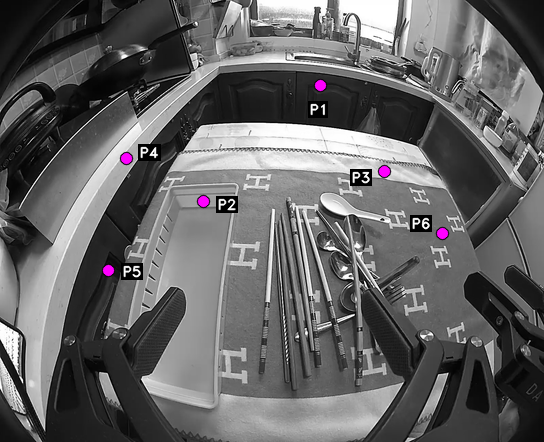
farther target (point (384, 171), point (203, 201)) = Point (384, 171)
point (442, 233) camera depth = 31.4 centimetres
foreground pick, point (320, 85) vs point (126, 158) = Point (126, 158)
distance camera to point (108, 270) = 30.7 centimetres
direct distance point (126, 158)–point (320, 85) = 86.4 centimetres
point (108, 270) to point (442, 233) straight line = 65.6 centimetres
